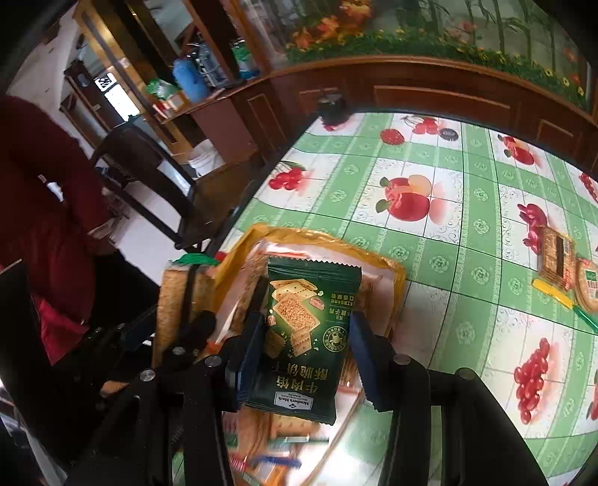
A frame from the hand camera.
Operator: The tablecloth seen at (449, 231) is how far from the camera?
Robot: 236 millimeters
Operator: Where along the depth axis is the green biscuit pouch seen at (306, 336), counting from the camera?
Robot: 113 millimeters
Operator: Does the gap between the lens and the yellow tray seen at (397, 271) exceed 110 millimeters?
Robot: Yes
Operator: Tell me the distance from the viewpoint to the surface at (375, 206).
Robot: 287 millimeters
Operator: Which is the closer of the two, the surface at (334, 209) or the surface at (247, 366)?
Robot: The surface at (247, 366)
Operator: From the camera's point of view, is the surface at (218, 76) or the surface at (156, 374) farther away?
Robot: The surface at (218, 76)
Operator: How far from the camera would you say the surface at (233, 122) is?
Robot: 1158 millimeters
Operator: What's the depth of the surface at (237, 355) in this frame?
Robot: 80 millimeters
